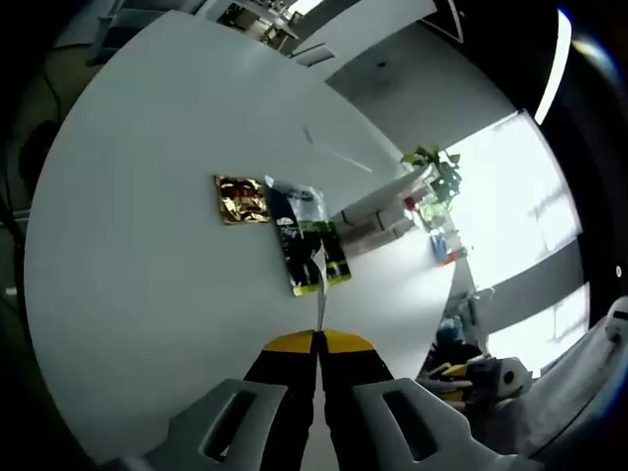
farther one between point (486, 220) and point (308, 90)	Point (486, 220).
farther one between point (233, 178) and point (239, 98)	Point (239, 98).
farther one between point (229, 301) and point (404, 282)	Point (404, 282).
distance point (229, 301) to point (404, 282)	43.6 cm.
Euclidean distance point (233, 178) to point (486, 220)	265.8 cm.
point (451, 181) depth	97.5 cm.
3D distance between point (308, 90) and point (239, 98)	38.9 cm.
